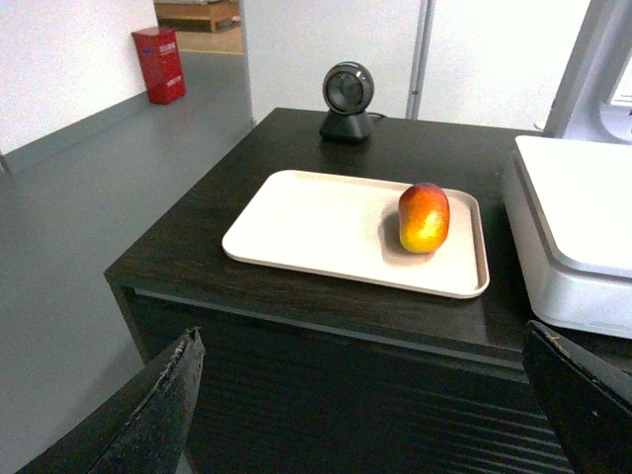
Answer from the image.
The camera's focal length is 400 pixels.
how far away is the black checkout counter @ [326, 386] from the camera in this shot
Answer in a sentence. From the viewpoint of this photo, the black checkout counter @ [326, 386] is 43.8 cm away.
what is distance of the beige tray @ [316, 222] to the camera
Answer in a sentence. The distance between the lens and the beige tray @ [316, 222] is 51.7 cm.
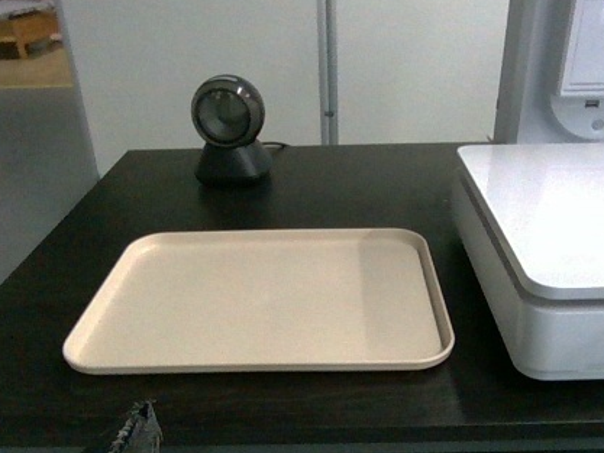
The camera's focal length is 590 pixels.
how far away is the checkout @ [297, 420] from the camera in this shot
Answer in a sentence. From the viewpoint of this photo, the checkout @ [297, 420] is 38.3 cm away.
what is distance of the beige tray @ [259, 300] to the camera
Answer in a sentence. The distance between the lens and the beige tray @ [259, 300] is 51.5 cm.
